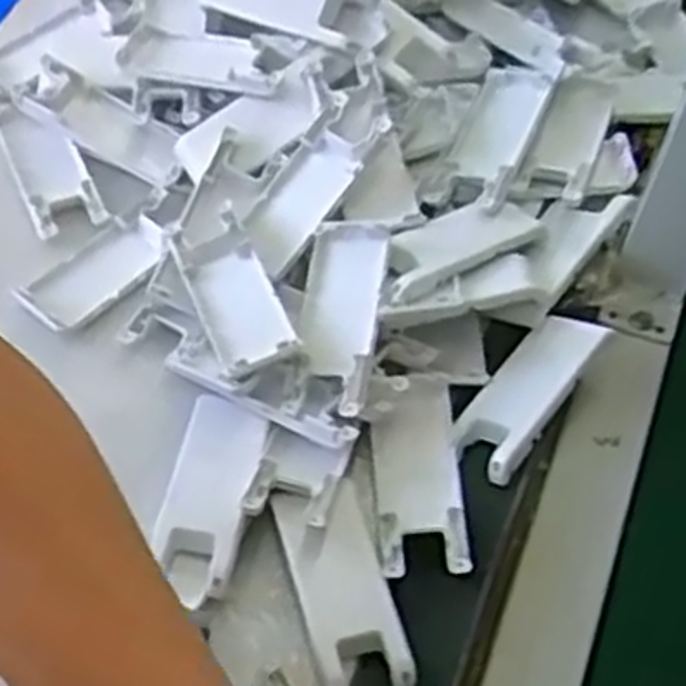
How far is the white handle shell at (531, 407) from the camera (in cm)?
52.5
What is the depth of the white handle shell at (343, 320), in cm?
52.6
